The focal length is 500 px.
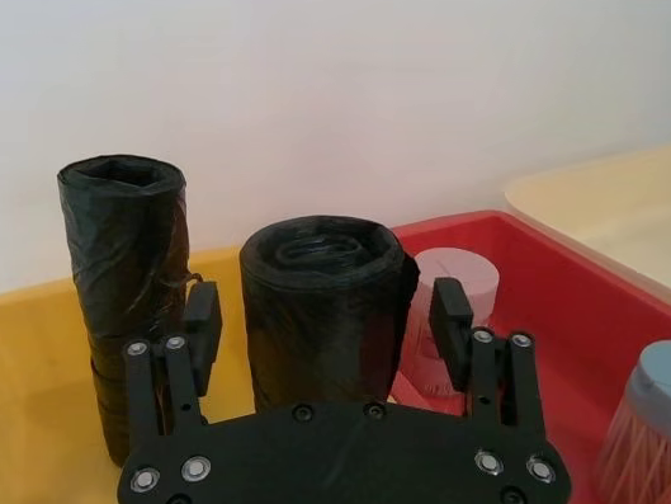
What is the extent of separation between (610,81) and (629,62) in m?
0.027

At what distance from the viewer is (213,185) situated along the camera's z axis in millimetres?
371

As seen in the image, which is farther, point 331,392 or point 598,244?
point 598,244

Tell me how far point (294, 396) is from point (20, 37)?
261mm

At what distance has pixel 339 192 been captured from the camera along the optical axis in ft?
1.402

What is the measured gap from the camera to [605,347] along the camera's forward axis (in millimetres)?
352

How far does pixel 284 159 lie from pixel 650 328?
27.4 centimetres

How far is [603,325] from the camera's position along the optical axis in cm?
35.1

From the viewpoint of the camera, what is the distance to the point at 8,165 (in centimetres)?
30.6

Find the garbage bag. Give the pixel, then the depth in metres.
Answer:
[319, 310], 0.140 metres

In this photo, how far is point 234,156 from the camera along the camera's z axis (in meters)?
0.366

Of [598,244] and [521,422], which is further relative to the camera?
[598,244]

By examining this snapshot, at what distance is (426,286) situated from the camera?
0.294 meters

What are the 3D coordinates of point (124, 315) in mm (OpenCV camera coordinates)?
(-93, 28, 214)

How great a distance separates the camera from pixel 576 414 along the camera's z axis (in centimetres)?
33.0

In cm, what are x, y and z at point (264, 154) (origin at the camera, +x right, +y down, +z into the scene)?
(-5.4, -7.4, 37.6)

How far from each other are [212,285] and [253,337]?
2.4 centimetres

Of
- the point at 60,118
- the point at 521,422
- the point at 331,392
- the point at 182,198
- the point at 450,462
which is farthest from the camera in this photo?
the point at 60,118
